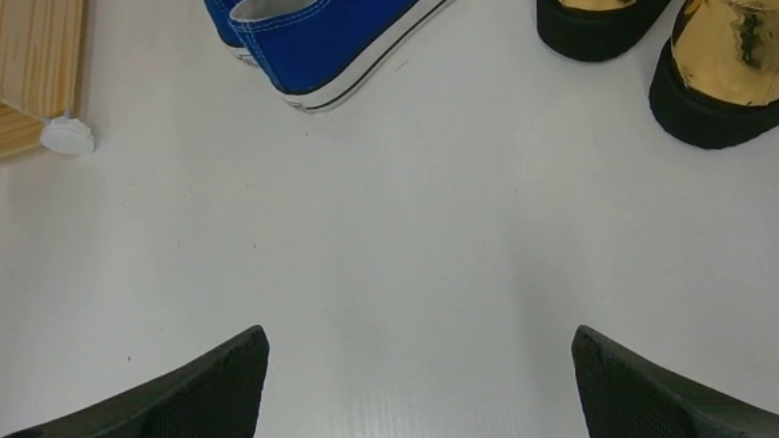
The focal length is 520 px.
Query: To shove the shiny gold black-soled shoe at (759, 48) toward the middle of the image, which side of it do you press on, left or right?
Result: Right.
Query: If the shiny gold black-soled shoe at (759, 48) were mistakenly moved to exactly where the blue sneaker at (336, 11) is, would it shift to the left or right?
Result: Left.
